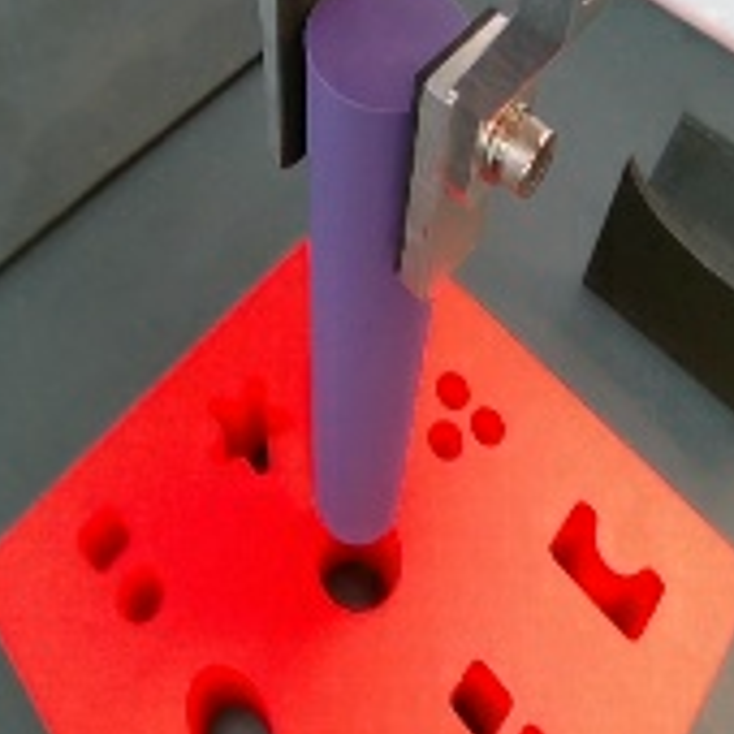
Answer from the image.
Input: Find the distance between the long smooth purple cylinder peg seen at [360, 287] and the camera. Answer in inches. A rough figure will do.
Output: 6
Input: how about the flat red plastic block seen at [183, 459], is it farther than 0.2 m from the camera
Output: Yes.
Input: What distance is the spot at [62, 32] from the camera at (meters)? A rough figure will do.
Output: 0.39
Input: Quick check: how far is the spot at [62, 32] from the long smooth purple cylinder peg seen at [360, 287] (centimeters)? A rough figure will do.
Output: 32
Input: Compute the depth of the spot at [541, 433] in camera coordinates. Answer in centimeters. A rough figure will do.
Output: 30
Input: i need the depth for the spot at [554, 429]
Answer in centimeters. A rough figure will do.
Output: 31
